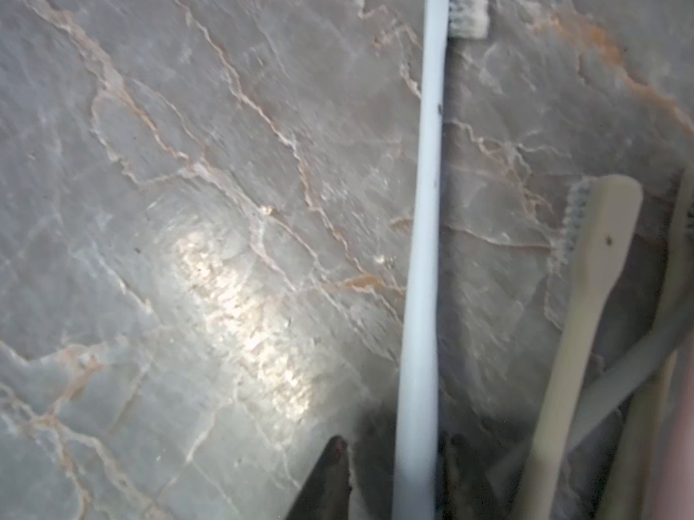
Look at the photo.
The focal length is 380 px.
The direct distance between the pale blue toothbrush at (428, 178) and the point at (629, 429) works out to 8 cm.
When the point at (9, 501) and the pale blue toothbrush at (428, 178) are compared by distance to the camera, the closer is the pale blue toothbrush at (428, 178).
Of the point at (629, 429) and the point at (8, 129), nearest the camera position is the point at (629, 429).
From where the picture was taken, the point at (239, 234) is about 11 cm away.
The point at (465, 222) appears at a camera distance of 10 cm.
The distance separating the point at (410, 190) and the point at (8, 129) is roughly 12 cm.
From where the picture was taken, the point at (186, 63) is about 11 cm away.
